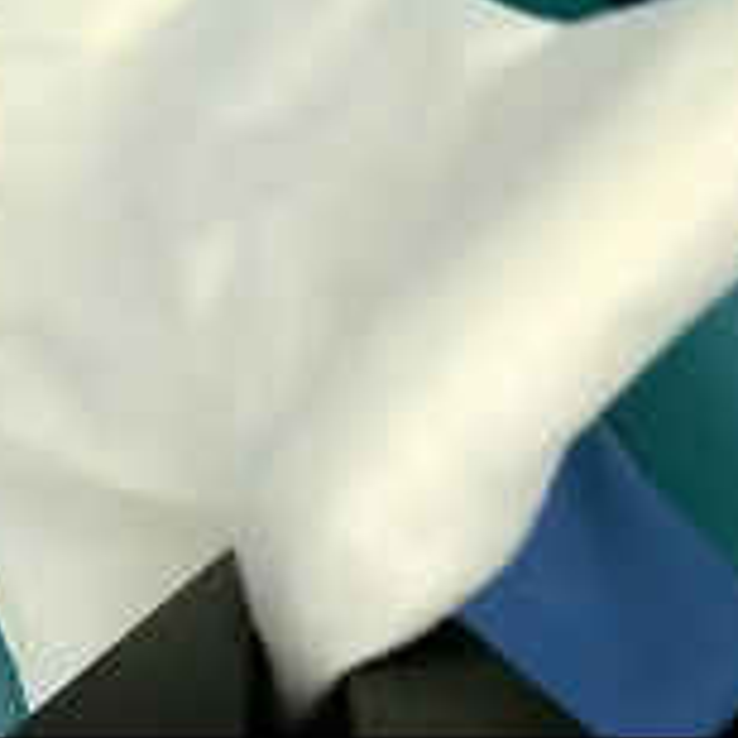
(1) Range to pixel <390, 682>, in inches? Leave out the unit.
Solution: 4.6
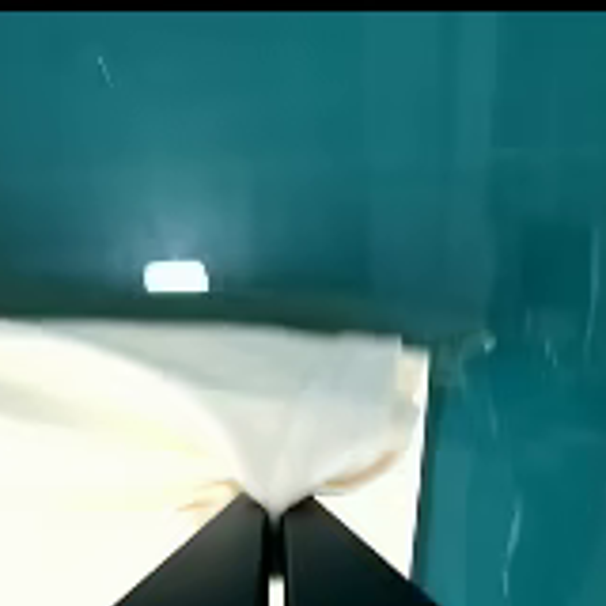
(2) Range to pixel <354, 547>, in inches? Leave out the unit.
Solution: 5.1
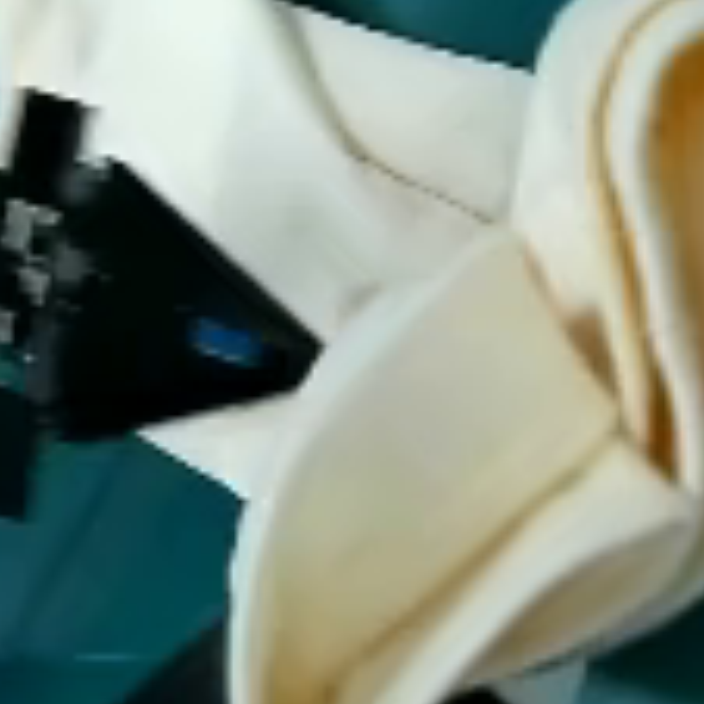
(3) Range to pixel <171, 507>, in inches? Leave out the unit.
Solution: 19.7
